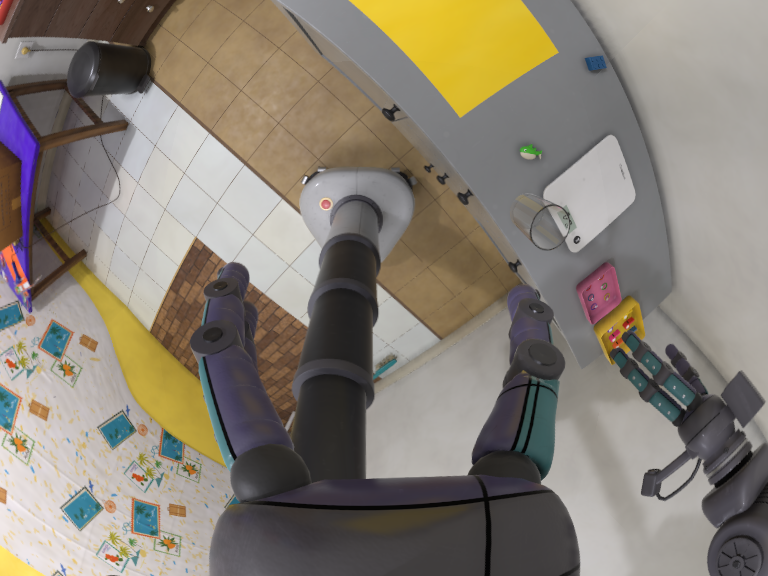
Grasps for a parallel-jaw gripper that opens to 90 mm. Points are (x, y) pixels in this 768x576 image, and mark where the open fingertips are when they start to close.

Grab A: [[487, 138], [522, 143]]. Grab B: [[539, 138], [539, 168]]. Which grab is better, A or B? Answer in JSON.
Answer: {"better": "B", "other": "slips"}

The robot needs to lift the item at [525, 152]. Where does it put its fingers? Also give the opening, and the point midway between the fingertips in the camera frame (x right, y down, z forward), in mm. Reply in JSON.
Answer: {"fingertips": [[523, 137], [528, 168]], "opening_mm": 56, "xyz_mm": [246, -234, 424]}

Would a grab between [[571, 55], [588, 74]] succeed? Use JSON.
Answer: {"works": false, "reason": "misses"}

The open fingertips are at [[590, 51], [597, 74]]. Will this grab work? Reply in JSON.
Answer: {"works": true}

